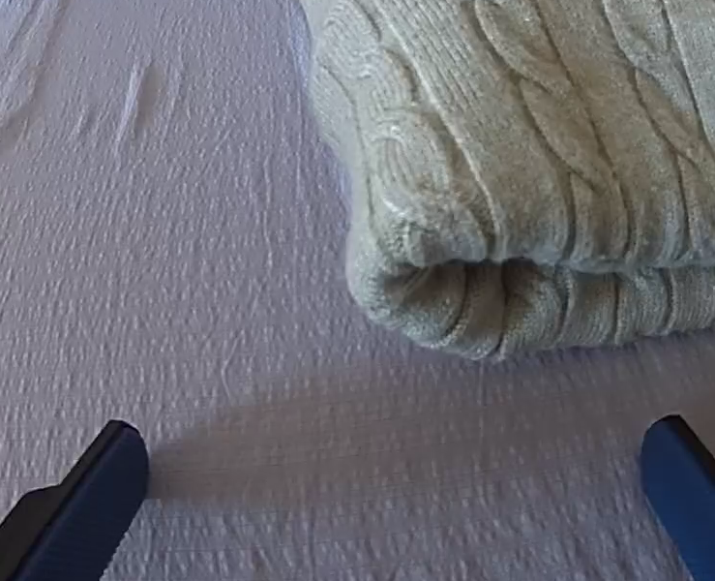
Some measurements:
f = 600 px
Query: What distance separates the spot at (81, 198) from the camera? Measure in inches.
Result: 6.0 in
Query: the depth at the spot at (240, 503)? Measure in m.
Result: 0.105 m
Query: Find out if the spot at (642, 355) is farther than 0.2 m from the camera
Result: no
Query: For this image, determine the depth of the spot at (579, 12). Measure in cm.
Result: 9.5 cm
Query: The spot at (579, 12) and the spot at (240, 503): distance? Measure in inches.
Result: 4.4 in
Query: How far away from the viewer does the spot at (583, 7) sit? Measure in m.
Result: 0.095 m
